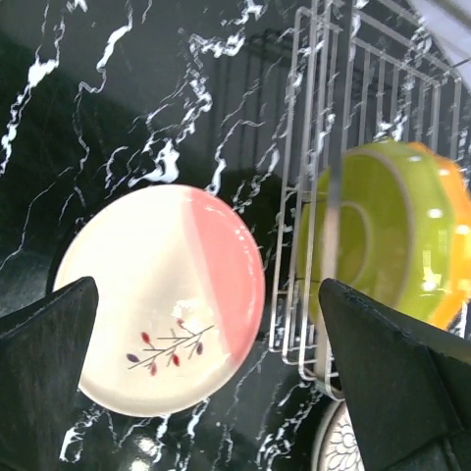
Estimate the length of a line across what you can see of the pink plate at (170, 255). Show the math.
Physical size ≈ 20.7 cm
Edges: (136, 191), (191, 405)
Size in the image = √((191 - 136)² + (405 - 191)²) = 221 px
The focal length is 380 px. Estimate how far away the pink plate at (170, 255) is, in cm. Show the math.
Distance = focal length × physical size / size in the image = 380 × 20.7 / 221 = 35.6 cm
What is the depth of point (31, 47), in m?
0.29
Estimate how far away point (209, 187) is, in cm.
37.9
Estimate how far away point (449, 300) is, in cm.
26.8
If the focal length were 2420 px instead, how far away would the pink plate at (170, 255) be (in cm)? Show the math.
Distance = focal length × physical size / size in the image = 2420 × 20.7 / 221 = 226.7 cm
